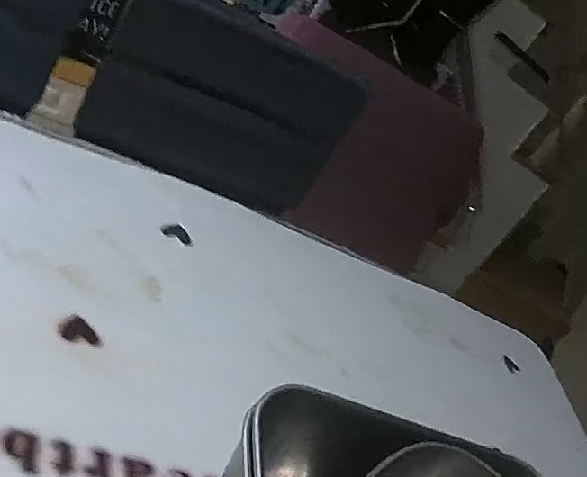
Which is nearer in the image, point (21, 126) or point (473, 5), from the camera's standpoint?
point (21, 126)

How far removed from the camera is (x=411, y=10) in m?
2.05

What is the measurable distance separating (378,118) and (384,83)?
12.6cm

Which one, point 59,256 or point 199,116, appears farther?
point 199,116

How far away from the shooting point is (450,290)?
112.31 inches

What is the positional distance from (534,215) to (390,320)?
8.659 feet

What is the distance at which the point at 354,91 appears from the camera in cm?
102.9

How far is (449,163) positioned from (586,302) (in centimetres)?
129.1

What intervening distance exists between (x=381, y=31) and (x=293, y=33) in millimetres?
300

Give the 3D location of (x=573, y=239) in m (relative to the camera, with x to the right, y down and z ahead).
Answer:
(1.389, -0.043, 3.165)

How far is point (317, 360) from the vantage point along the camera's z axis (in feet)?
1.81

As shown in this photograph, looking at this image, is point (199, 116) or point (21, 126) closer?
point (21, 126)

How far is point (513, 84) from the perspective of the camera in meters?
2.29

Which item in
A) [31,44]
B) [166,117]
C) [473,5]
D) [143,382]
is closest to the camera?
[143,382]

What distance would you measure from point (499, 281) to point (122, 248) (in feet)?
8.58

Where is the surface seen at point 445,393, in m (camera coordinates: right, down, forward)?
(0.148, 0.146, 0.626)

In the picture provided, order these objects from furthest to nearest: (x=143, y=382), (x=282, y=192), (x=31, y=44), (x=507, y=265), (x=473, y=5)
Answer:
(x=507, y=265), (x=473, y=5), (x=282, y=192), (x=31, y=44), (x=143, y=382)

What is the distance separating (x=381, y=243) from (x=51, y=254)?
2.00 metres

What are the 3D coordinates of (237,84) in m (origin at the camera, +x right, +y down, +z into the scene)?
(-0.081, -0.234, 0.990)

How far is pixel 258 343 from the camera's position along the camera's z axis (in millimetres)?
526

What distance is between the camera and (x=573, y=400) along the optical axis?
290.9 cm

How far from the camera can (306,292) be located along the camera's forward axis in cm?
63.0

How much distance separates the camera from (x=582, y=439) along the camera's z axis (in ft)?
2.39
